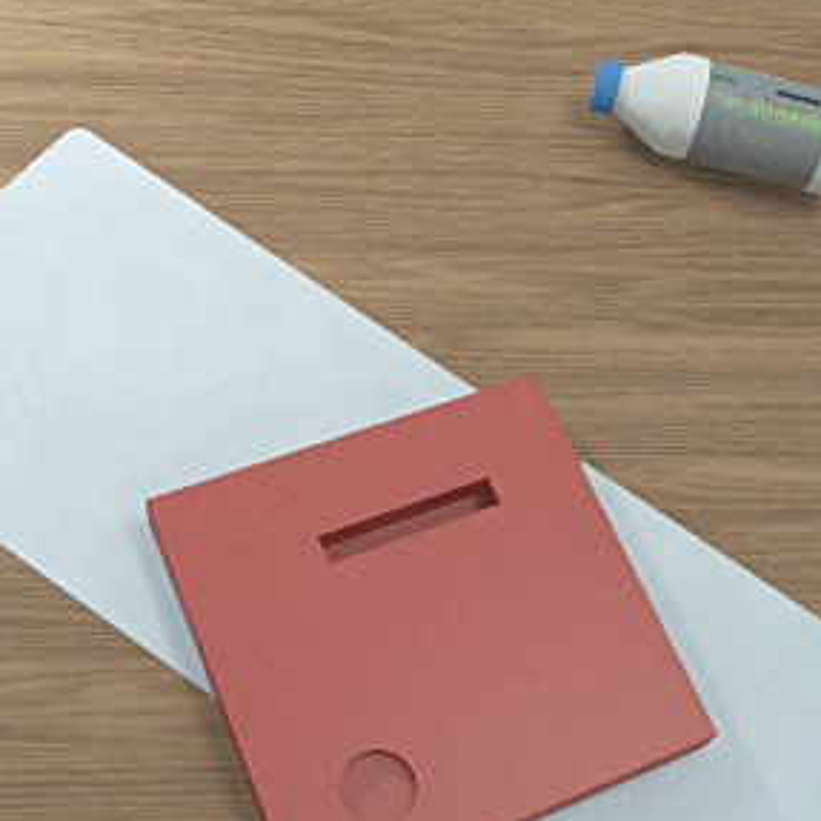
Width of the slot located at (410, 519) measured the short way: 1.5 centimeters
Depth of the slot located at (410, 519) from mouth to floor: 1.9 centimeters
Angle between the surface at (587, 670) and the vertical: 90 degrees
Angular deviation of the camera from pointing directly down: 29 degrees
